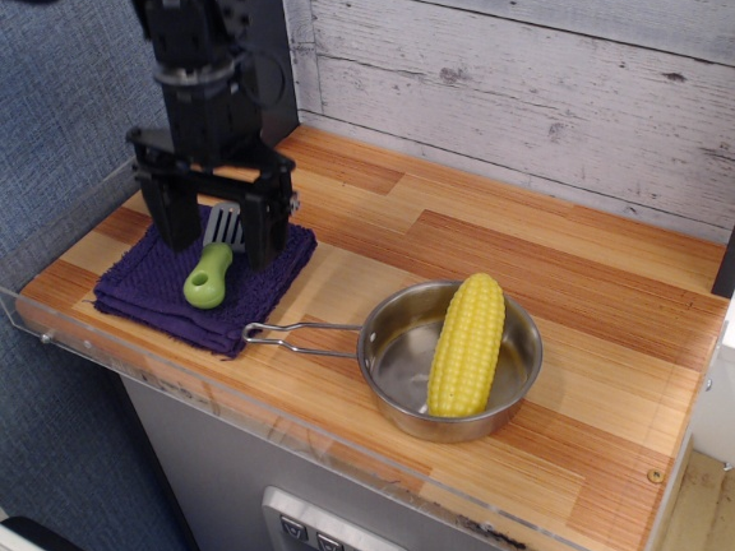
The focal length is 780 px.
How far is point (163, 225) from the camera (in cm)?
43.7
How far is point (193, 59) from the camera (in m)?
0.37
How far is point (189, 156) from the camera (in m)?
0.40
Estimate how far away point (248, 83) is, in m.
0.41
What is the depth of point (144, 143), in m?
0.42
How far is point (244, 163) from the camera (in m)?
0.40
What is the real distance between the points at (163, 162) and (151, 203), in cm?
2.4
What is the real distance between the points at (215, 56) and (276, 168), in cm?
6.1
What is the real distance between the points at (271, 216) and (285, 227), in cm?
2.4
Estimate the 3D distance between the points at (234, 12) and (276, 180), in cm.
8.5
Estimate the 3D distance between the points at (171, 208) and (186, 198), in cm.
1.4
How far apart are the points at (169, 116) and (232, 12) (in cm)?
6.2
